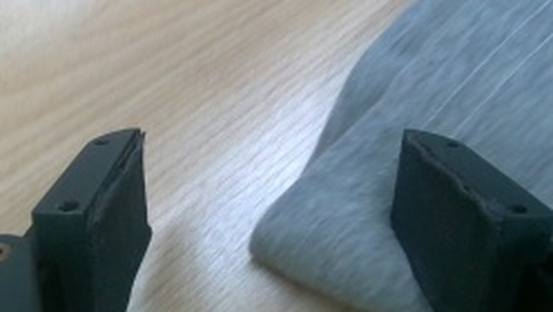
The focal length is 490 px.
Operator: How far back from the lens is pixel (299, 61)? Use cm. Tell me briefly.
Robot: Along the camera's viewing axis, pixel (299, 61) is 14.9 centimetres out.
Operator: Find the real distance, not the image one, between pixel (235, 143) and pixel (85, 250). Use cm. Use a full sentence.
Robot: Pixel (85, 250) lies at a distance from pixel (235, 143) of about 6.8 centimetres.
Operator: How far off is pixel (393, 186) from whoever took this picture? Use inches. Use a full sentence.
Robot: From the viewpoint of this photo, pixel (393, 186) is 4.5 inches away.
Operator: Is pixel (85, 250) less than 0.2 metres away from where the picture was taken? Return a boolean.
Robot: True
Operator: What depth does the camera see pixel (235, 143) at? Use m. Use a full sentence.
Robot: From the viewpoint of this photo, pixel (235, 143) is 0.136 metres away.
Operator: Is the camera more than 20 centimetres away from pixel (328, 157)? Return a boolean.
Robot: False
